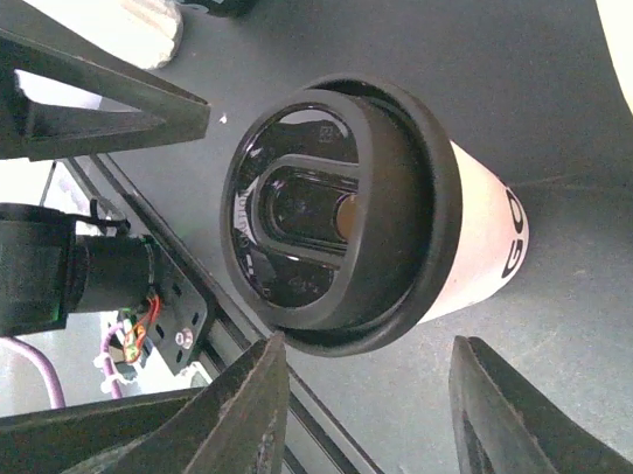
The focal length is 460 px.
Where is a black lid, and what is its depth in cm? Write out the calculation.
Position in the image: (341, 211)
Edges: (341, 78), (341, 354)
Apparent size = 354 − 78 = 276 px
True size ≈ 8.4 cm
Distance = focal length × true size ÷ apparent size = 460 × 8.4 ÷ 276 = 14.0 cm
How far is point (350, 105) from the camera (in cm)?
12.2
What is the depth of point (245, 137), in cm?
15.2
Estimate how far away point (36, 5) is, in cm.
38.0
